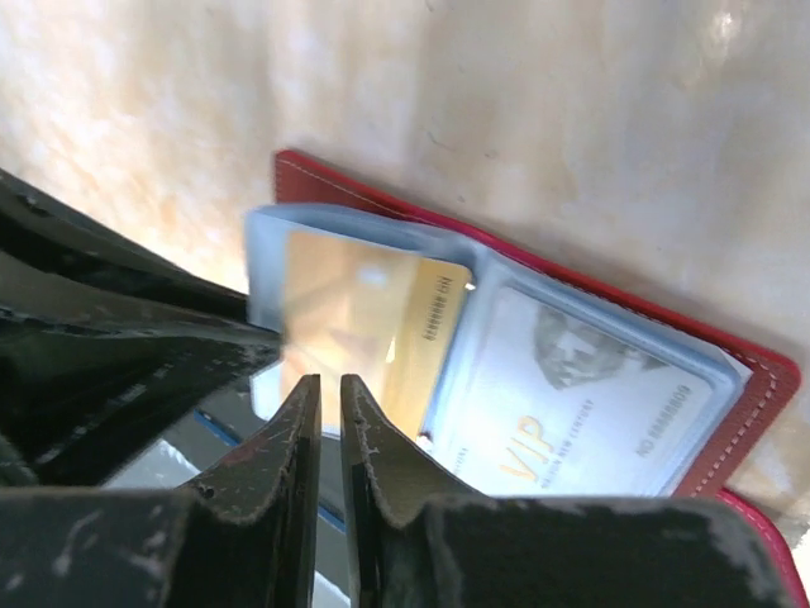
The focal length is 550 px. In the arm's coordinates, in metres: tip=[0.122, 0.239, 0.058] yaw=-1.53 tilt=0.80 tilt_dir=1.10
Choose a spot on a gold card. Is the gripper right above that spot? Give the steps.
Gold card: pixel (373, 303)
Going straight down, the gripper lands at: (402, 336)
Gap right in the picture ≈ -0.009 m
Gap up in the picture ≈ 0.011 m
Picture right, in the arm's axes = (cos(yaw), sin(yaw)) = (cos(-1.53), sin(-1.53)) = (0.041, -0.999)
Picture up, in the arm's axes = (-sin(yaw), cos(yaw)) = (0.999, 0.041)
Move = gap right * picture right + gap up * picture up = -0.009 * (0.041, -0.999) + 0.011 * (0.999, 0.041) = (0.011, 0.009) m
Goal = tip + move = (0.122, 0.239) + (0.011, 0.009) = (0.133, 0.248) m
Distance to move = sqrt(0.011^2 + 0.009^2) = 0.014 m
Lined up (within 0.02 m)? 0.014 < 0.02, so yes
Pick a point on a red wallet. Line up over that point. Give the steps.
Red wallet: pixel (310, 183)
Going straight down, the gripper lands at: (402, 336)
Gap right in the picture ≈ -0.051 m
Gap up in the picture ≈ 0.036 m
Picture right, in the arm's axes = (cos(yaw), sin(yaw)) = (cos(-1.53), sin(-1.53)) = (0.041, -0.999)
Picture up, in the arm's axes = (-sin(yaw), cos(yaw)) = (0.999, 0.041)
Move = gap right * picture right + gap up * picture up = -0.051 * (0.041, -0.999) + 0.036 * (0.999, 0.041) = (0.034, 0.052) m
Goal = tip + move = (0.122, 0.239) + (0.034, 0.052) = (0.156, 0.291) m
Distance to move = sqrt(0.034^2 + 0.052^2) = 0.062 m
Lined up already (within 0.02 m)? 0.062 >= 0.02, so no
